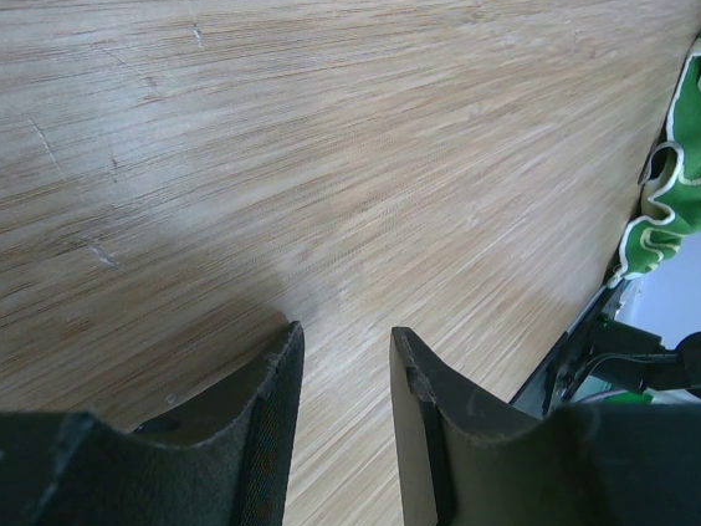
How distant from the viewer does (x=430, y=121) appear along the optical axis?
0.173 meters

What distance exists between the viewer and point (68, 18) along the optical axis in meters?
0.082

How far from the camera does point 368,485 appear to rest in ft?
0.743

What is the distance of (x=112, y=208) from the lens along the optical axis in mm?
97

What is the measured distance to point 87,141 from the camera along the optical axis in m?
0.090

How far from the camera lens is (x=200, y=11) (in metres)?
0.099

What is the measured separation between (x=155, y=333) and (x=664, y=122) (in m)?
0.560

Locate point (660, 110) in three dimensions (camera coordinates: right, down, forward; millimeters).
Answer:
(301, -148, 468)

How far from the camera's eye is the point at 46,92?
0.272 feet

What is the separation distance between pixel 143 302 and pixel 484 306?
20.0cm

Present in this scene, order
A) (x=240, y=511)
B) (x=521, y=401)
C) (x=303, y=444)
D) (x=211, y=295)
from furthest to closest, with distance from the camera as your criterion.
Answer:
(x=521, y=401) > (x=303, y=444) > (x=211, y=295) > (x=240, y=511)

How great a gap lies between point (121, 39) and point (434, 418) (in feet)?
0.284

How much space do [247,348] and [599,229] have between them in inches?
15.07

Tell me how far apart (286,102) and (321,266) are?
0.051 meters

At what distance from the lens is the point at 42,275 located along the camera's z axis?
9.1cm

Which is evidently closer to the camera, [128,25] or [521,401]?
[128,25]

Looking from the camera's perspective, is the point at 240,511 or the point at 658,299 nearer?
the point at 240,511

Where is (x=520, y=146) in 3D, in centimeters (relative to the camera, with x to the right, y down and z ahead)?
(8.4, -5.7, 24.0)

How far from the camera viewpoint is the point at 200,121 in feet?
0.348

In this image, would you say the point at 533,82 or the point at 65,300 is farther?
the point at 533,82

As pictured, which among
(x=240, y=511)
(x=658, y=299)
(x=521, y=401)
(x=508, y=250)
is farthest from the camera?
(x=658, y=299)

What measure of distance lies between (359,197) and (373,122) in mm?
23

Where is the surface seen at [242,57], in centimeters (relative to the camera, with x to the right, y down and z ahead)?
(-2.4, -4.5, 10.9)
